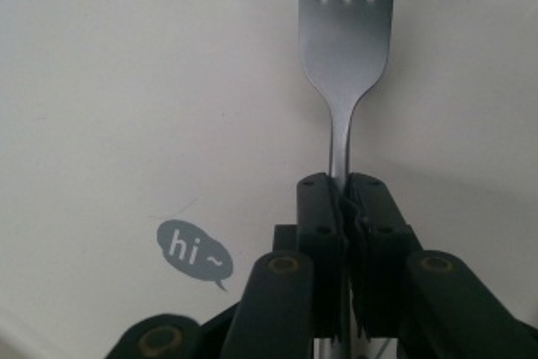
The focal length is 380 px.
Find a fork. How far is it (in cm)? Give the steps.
Pixel: (344, 25)
Edges: (346, 0), (346, 183)
Apparent span = 183 - 0 = 183 px
Actual span ~ 4.6 cm
Distance from the camera = focal length * actual span / apparent span = 380 * 4.6 / 183 = 9.6 cm
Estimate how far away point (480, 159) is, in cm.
11.2
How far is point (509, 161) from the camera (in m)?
0.110
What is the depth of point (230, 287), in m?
0.135
